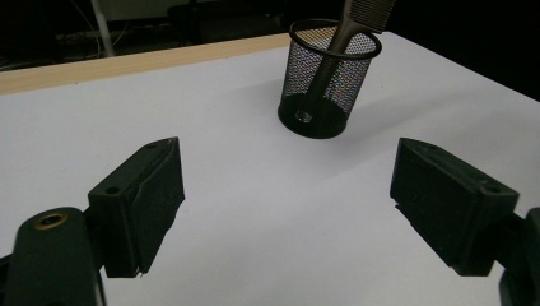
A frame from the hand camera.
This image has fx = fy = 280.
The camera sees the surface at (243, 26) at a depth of 1087 mm.
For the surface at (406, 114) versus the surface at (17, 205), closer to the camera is the surface at (17, 205).
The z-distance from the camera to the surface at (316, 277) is 196 mm.
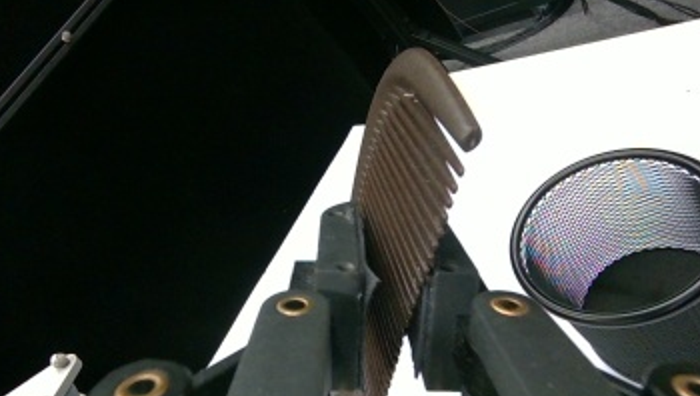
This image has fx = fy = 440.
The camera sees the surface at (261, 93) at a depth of 1328 mm.
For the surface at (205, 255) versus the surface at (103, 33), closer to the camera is the surface at (103, 33).
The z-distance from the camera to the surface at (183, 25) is 1153 mm.
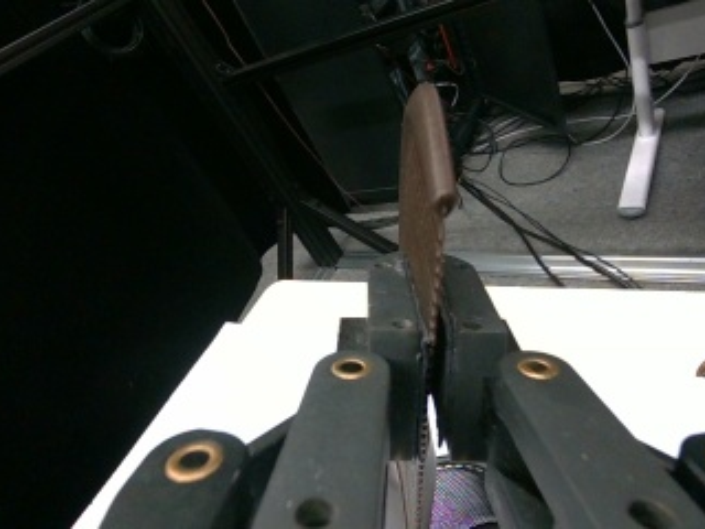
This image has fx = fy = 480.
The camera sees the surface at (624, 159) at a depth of 1468 mm.
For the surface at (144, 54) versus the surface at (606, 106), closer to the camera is the surface at (144, 54).
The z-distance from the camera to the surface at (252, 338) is 597 mm.
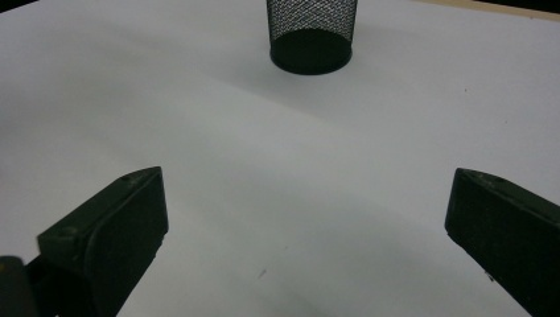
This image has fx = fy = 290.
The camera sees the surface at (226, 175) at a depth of 197 mm.
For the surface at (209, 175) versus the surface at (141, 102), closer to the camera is the surface at (209, 175).
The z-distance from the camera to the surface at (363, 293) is 142 mm.
